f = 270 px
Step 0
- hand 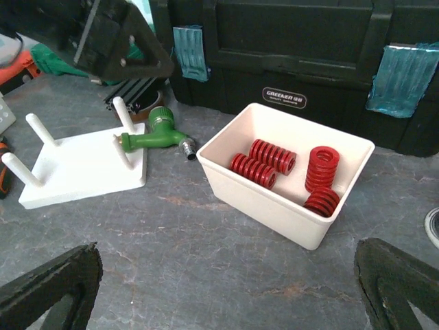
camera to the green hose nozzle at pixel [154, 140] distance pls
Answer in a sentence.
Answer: The green hose nozzle at pixel [154, 140] is at a depth of 372 mm.
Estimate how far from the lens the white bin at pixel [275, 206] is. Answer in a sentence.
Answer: Along the camera's viewing axis, the white bin at pixel [275, 206] is 240 mm out.
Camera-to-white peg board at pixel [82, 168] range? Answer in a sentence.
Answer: The camera depth at the white peg board at pixel [82, 168] is 362 mm.
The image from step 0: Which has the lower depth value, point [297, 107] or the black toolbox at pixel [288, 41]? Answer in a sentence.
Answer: Looking at point [297, 107] and the black toolbox at pixel [288, 41], what sits nearer the lens is the black toolbox at pixel [288, 41].
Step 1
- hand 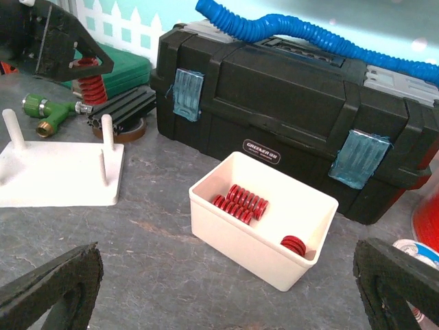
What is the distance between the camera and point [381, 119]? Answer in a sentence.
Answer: The z-distance from the camera to point [381, 119] is 304 mm.
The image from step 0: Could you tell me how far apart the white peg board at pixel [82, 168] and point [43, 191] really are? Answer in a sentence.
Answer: A straight line from the white peg board at pixel [82, 168] to point [43, 191] would be 55 mm long.
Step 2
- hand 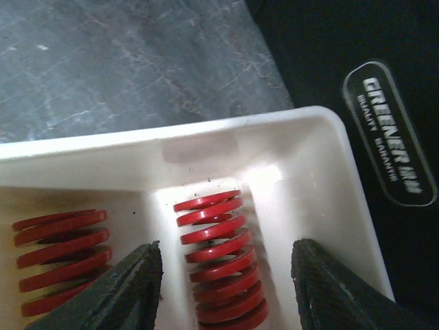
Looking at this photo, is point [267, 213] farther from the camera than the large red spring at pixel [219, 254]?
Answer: yes
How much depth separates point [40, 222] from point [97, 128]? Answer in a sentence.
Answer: Relative to the camera, point [97, 128] is deeper than point [40, 222] by 27 mm.
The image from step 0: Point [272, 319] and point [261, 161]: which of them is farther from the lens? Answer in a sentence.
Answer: Between point [272, 319] and point [261, 161], the more distant from the lens is point [261, 161].
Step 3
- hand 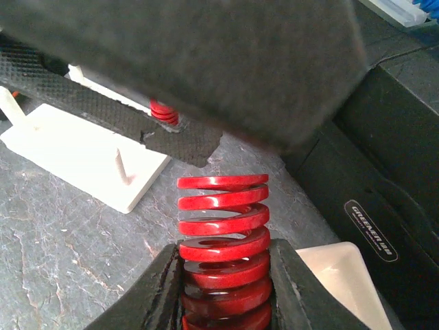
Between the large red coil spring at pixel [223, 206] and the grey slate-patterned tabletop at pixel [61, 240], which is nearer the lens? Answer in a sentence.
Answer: Depth-wise, of the grey slate-patterned tabletop at pixel [61, 240] and the large red coil spring at pixel [223, 206], the nearer is the large red coil spring.
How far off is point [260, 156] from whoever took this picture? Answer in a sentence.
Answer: Along the camera's viewing axis, point [260, 156] is 330 mm out.
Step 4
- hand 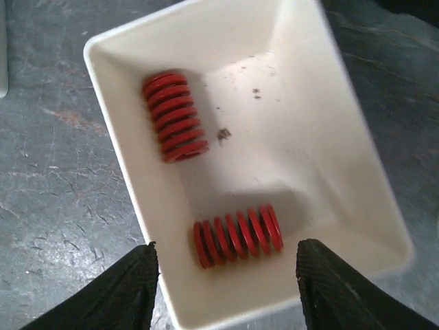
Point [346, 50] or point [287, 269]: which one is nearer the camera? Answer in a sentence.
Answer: Between point [346, 50] and point [287, 269], the one closer to the camera is point [287, 269].
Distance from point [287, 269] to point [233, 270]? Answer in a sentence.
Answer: Measured point to point, point [233, 270] and point [287, 269] are 33 mm apart.
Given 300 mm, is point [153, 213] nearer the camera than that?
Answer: yes
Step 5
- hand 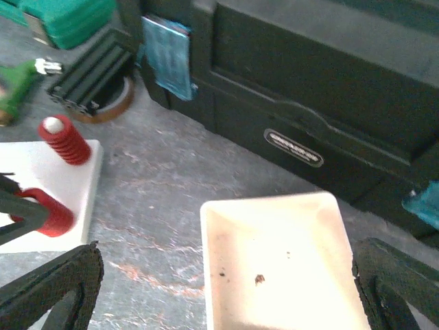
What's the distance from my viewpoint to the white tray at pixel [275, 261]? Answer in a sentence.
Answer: Seen from the camera, the white tray at pixel [275, 261] lies at a depth of 254 mm.
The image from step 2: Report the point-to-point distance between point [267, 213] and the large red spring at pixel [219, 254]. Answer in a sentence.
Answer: The large red spring at pixel [219, 254] lies at a distance from point [267, 213] of about 33 mm.
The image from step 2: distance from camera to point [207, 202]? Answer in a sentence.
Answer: Point [207, 202] sits 108 mm from the camera.
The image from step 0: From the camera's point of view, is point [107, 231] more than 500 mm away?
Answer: no
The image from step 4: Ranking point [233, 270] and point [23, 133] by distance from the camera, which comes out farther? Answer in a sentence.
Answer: Between point [233, 270] and point [23, 133], the one lying at greater depth is point [23, 133].
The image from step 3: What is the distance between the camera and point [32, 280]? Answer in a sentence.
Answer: The distance between the lens and point [32, 280] is 225 mm.
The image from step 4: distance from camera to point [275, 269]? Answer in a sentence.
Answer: Measured from the camera, point [275, 269] is 143 mm away.
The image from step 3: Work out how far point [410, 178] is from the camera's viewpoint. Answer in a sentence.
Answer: The camera sees point [410, 178] at a depth of 184 mm.
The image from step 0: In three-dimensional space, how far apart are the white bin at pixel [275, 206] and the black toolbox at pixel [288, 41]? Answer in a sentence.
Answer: The distance separating the white bin at pixel [275, 206] and the black toolbox at pixel [288, 41] is roughly 186 mm.
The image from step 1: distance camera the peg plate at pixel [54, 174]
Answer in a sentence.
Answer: The peg plate at pixel [54, 174] sits 350 mm from the camera.
